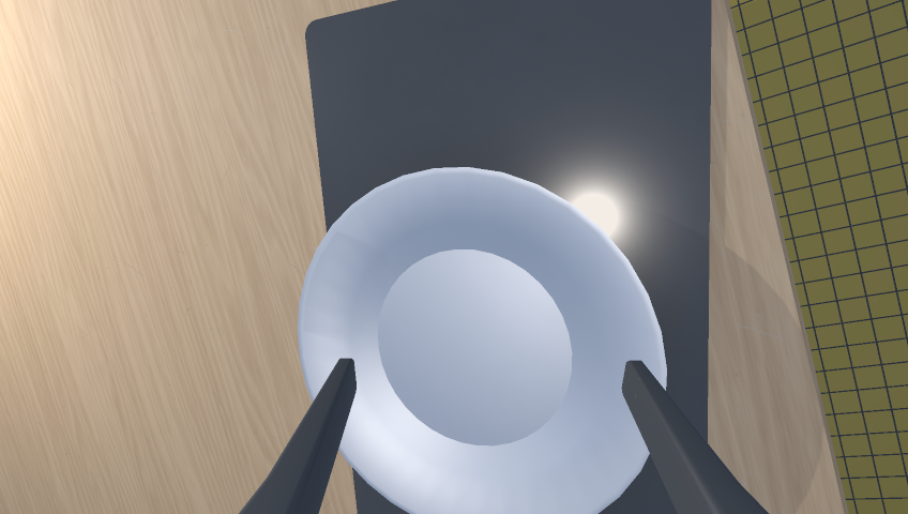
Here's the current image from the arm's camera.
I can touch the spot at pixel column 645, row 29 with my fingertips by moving 70 mm to the right, 114 mm up and 92 mm forward.
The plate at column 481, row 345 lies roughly 85 mm from the fingertips.
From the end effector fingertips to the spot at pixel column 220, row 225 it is 232 mm.
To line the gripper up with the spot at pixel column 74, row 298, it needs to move 326 mm to the left.
